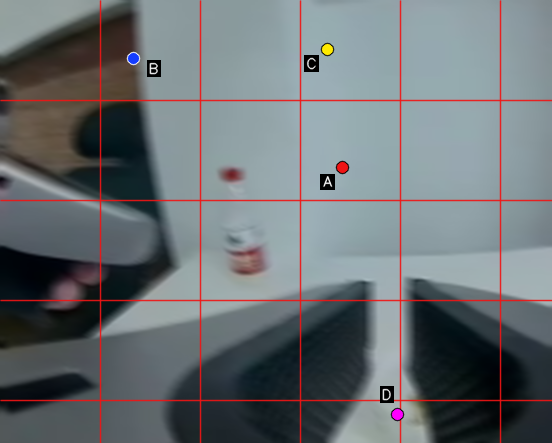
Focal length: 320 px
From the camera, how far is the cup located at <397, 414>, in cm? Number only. 27.5
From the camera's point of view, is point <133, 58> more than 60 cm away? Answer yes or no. yes
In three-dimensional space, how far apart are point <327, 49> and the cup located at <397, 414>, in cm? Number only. 69.7
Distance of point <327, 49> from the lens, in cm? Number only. 66.5
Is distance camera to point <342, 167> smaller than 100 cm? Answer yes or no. yes
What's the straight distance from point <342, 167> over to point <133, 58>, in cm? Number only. 74.7
